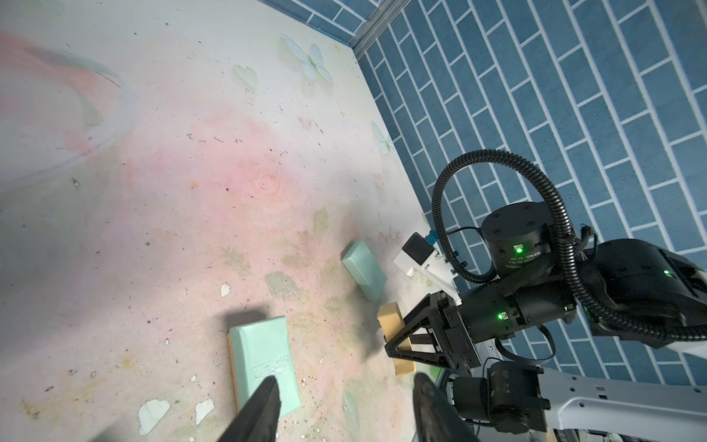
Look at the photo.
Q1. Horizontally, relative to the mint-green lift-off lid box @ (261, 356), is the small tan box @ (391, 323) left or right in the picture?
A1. right

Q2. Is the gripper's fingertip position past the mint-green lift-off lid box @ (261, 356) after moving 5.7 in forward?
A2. yes

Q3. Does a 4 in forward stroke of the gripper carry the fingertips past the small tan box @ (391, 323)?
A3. no

